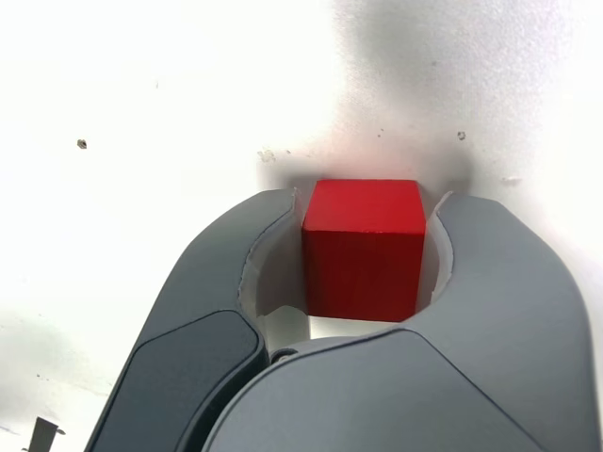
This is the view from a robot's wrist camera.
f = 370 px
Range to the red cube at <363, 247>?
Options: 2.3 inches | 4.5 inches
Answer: 4.5 inches
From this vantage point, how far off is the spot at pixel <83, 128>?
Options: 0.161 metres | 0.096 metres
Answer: 0.161 metres
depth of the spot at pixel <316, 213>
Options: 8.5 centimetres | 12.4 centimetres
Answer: 12.4 centimetres
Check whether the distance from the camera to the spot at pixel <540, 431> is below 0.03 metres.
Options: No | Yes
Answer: No
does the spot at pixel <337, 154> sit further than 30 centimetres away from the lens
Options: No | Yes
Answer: No
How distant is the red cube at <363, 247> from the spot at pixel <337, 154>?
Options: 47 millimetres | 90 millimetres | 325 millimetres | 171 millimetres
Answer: 47 millimetres
